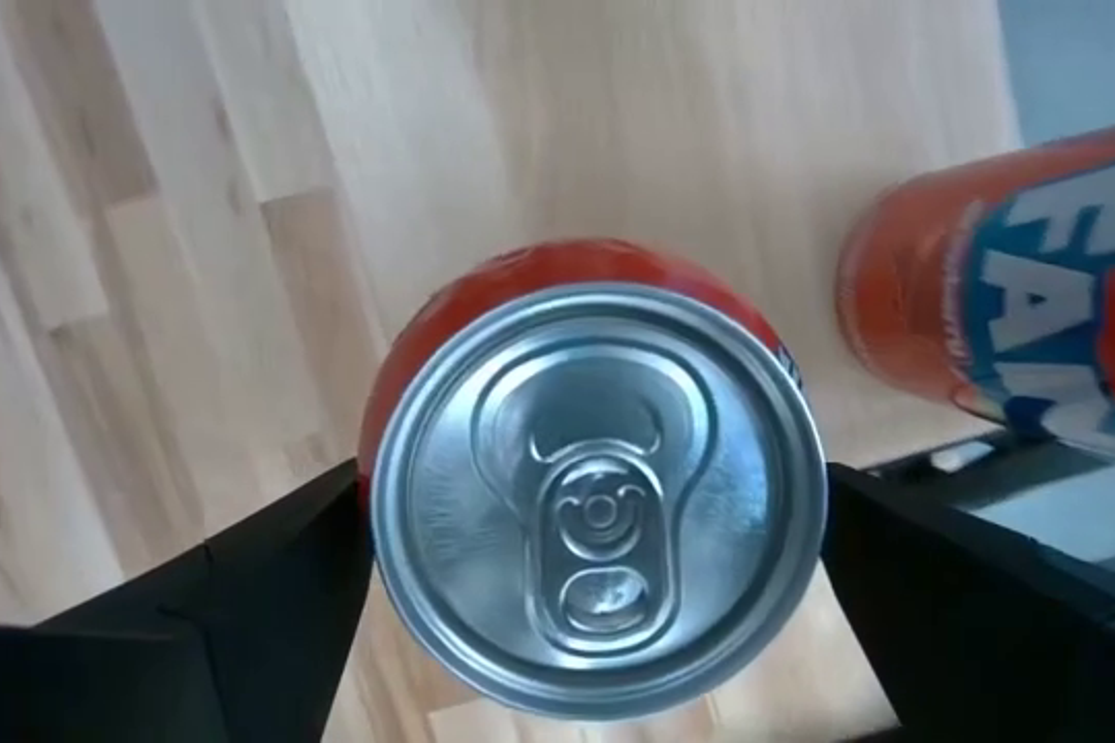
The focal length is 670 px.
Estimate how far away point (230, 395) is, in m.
0.344
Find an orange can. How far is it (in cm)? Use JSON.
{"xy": [1018, 265], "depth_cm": 11.8}
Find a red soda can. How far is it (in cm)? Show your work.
Location: (597, 486)
Opposite edges: (376, 551), (805, 408)
Span in the image = √((805 - 376)² + (551 - 408)²) = 452 px
Actual span ≈ 5.8 cm
Distance = focal length · actual span / span in the image = 670 · 5.8 / 452 = 8.6 cm
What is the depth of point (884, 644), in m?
0.088
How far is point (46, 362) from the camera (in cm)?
33.9
